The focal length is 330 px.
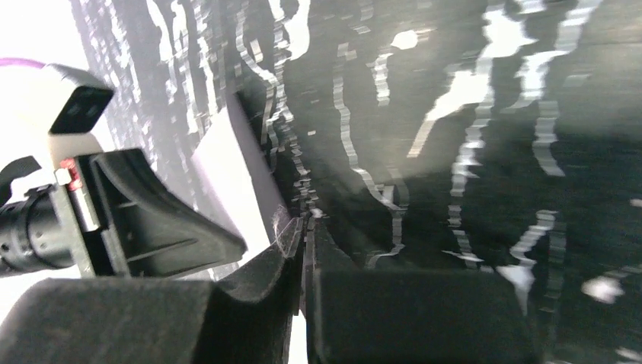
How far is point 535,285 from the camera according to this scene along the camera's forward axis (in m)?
0.099

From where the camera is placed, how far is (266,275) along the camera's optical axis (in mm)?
81

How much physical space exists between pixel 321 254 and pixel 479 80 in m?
0.067

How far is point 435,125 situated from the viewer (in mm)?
108

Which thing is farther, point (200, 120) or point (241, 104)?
point (200, 120)

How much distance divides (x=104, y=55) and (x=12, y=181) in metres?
0.266

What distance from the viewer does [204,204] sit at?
0.307 metres

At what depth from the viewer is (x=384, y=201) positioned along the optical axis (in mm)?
136

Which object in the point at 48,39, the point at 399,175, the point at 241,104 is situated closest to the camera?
the point at 399,175

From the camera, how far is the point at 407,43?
0.107 metres

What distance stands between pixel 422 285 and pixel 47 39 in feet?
2.402

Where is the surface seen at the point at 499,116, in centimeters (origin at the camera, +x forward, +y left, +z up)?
(9.3, -5.0, 1.8)

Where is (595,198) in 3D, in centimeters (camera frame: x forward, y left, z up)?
(8.2, -6.9, -0.4)

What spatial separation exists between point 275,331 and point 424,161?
0.075 meters

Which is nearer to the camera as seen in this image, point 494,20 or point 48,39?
point 494,20

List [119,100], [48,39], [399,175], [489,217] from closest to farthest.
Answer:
[489,217]
[399,175]
[119,100]
[48,39]

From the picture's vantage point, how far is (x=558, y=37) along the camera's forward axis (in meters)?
0.077

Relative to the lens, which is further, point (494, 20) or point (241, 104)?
point (241, 104)

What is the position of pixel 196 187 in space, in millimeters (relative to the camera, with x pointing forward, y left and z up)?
(313, 118, -5)

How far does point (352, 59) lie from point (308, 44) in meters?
0.026

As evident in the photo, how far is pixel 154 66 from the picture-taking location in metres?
0.297

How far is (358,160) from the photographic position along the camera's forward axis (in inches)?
5.51

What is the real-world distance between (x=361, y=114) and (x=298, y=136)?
45 millimetres
